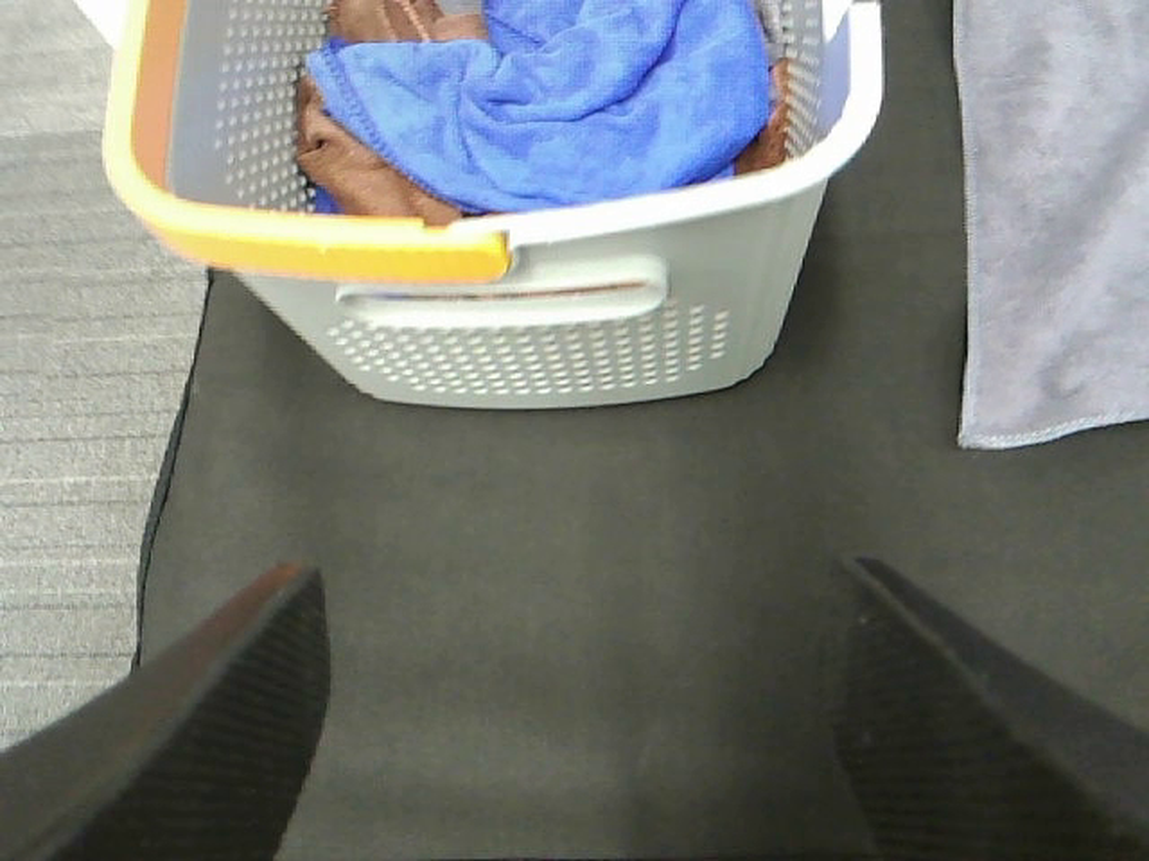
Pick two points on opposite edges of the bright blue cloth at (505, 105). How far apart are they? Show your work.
True size: about 21.3 cm
Edge pixels: (325, 105), (769, 105)
Size in pixels = 769 - 325 = 444 px
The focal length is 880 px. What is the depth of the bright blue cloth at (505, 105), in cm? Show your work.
Depth = focal length * true size / size in pixels = 880 * 21.3 / 444 = 42.2 cm
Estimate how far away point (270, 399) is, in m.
0.473
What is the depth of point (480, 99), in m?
0.442
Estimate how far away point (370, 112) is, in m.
0.434
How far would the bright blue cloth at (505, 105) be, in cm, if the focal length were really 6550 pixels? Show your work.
Depth = focal length * true size / size in pixels = 6550 * 21.3 / 444 = 314.2 cm
